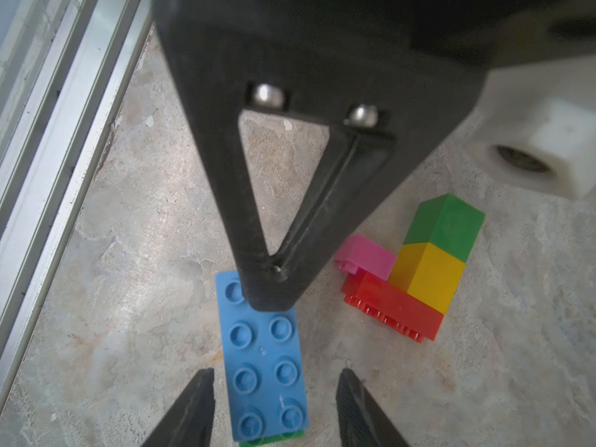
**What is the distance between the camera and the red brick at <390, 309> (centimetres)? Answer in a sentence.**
From the viewpoint of this photo, the red brick at <390, 309> is 18.3 centimeters away.

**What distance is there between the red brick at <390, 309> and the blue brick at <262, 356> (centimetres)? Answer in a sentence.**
From the red brick at <390, 309> to the blue brick at <262, 356> it is 11.9 centimeters.

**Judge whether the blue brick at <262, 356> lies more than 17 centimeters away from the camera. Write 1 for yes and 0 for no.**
0

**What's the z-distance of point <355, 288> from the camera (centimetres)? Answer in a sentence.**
The range from the camera to point <355, 288> is 18.4 centimeters.

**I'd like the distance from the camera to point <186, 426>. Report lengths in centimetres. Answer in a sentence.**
From where the picture was taken, point <186, 426> is about 6.2 centimeters away.

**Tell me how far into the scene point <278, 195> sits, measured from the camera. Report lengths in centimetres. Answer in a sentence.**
The depth of point <278, 195> is 21.0 centimeters.

